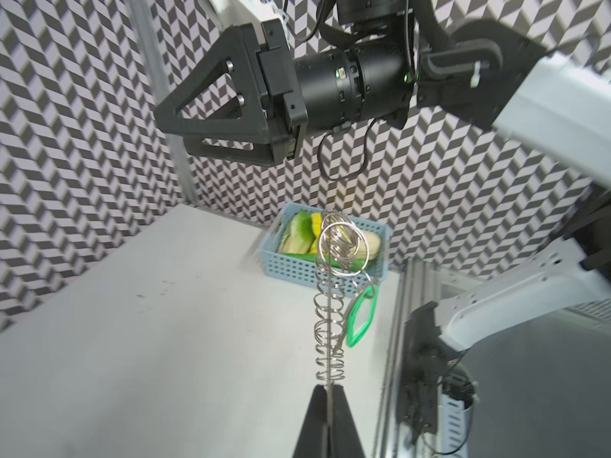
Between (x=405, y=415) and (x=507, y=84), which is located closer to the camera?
(x=507, y=84)

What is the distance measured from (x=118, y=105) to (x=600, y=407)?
1.095 meters

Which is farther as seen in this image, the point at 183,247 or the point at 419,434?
the point at 183,247

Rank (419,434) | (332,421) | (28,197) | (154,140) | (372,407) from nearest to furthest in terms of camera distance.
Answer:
(332,421) < (419,434) < (372,407) < (28,197) < (154,140)

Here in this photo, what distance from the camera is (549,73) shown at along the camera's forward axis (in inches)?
6.68

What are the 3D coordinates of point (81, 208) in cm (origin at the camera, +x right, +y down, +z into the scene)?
(-45.8, -3.6, 55.3)

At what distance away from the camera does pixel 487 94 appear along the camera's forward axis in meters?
0.185

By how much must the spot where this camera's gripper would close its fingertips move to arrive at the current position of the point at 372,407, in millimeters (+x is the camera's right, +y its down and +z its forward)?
(110, 231, 328)

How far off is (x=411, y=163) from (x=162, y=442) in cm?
64.8

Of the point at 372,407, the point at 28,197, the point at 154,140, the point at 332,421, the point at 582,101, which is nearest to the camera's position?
the point at 332,421

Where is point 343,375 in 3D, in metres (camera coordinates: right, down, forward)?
(0.071, 0.251, 0.450)

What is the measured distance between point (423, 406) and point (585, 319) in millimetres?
511

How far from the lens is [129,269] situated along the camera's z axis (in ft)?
2.023

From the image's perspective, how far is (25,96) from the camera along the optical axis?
44.0 cm

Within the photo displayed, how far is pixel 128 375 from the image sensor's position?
44.2 cm

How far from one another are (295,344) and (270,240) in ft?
0.743

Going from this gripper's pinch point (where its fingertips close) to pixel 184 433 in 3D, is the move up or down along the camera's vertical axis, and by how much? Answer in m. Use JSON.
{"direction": "down", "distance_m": 0.236}

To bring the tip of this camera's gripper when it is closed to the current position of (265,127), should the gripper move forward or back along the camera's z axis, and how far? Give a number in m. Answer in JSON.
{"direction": "forward", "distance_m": 0.093}

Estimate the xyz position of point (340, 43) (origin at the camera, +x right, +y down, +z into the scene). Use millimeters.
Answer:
(29, -140, 216)

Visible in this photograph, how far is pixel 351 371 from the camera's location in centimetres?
46.3

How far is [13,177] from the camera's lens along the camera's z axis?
0.453m

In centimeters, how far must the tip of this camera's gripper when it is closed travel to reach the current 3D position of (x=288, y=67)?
18.4

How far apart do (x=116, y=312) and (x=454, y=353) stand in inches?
24.62

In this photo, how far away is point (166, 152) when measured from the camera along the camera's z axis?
2.289 ft

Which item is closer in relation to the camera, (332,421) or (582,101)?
(332,421)

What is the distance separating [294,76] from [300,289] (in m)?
0.477

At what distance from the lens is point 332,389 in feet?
0.277
